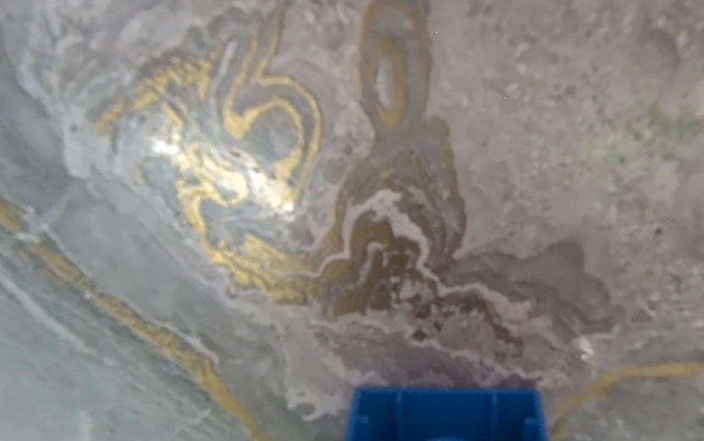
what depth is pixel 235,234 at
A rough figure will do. around 9 centimeters
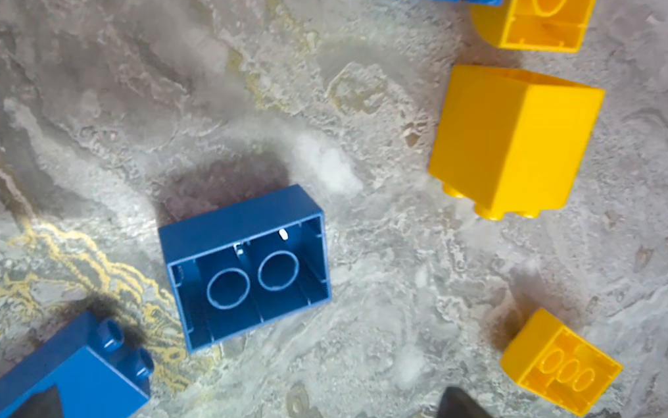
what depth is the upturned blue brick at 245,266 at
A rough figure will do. around 14 centimeters
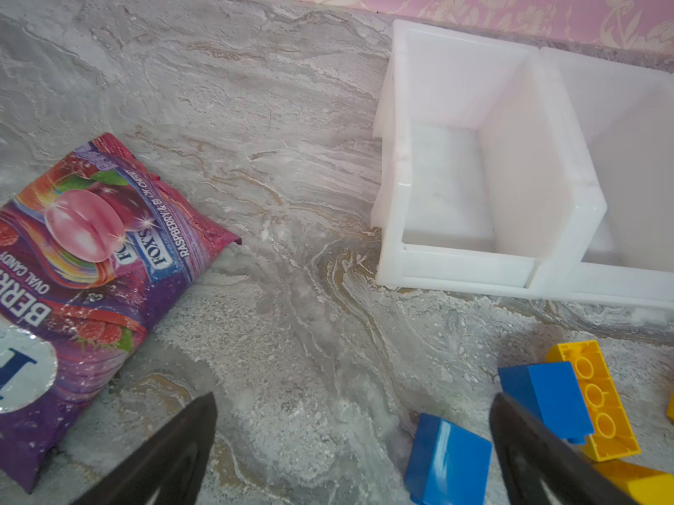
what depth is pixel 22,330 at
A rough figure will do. around 16 centimeters
